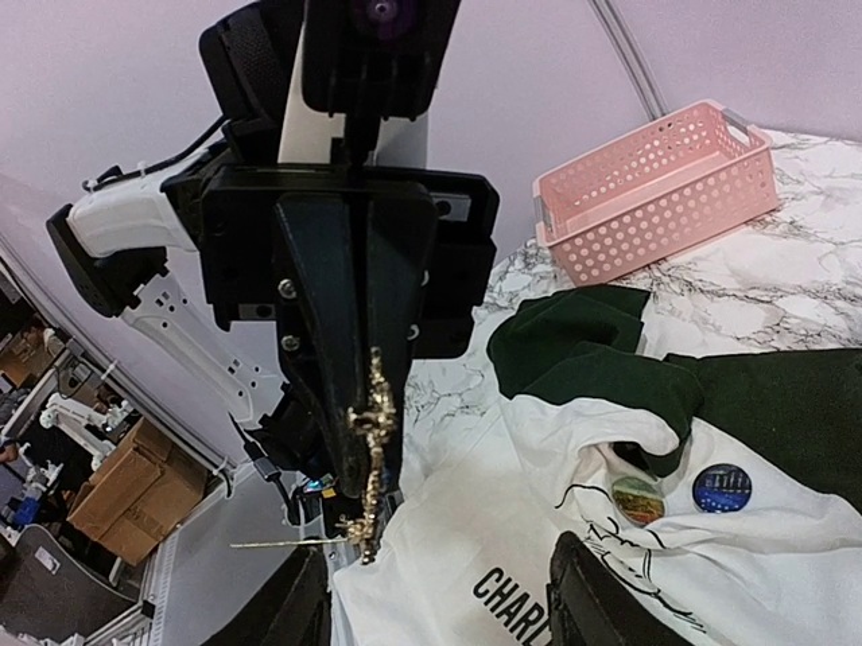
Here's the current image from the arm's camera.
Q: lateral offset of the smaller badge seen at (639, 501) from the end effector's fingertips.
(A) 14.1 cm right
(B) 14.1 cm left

A

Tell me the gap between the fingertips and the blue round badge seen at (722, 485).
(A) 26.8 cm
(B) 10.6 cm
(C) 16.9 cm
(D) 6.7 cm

A

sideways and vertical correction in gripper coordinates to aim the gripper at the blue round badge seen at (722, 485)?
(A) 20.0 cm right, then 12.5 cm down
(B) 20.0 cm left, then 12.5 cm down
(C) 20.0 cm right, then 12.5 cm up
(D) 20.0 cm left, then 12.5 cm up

A

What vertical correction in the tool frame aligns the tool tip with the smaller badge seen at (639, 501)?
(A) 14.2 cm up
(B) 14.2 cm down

B

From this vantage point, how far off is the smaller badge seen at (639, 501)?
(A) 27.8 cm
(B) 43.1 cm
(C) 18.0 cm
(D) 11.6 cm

A

